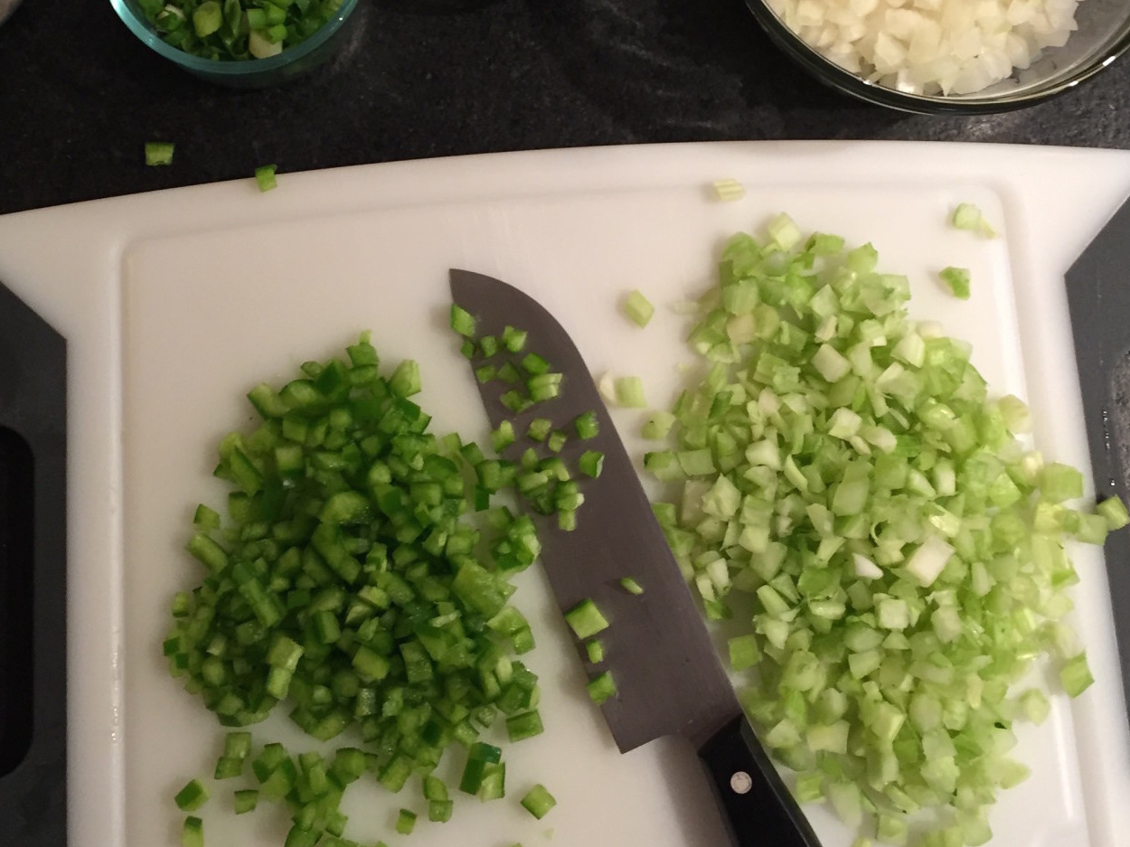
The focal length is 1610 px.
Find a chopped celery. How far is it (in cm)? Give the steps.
Pixel: (867, 539)
Edge pixels: (770, 221), (969, 845)
Apparent size = √((969 − 770)² + (845 − 221)²) = 655 px
Real size ≈ 20.6 cm
Distance from the camera = focal length × real size ÷ apparent size = 1610 × 20.6 ÷ 655 = 50.6 cm
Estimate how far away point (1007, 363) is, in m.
0.547
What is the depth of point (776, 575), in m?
0.505
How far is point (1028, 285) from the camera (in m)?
0.550
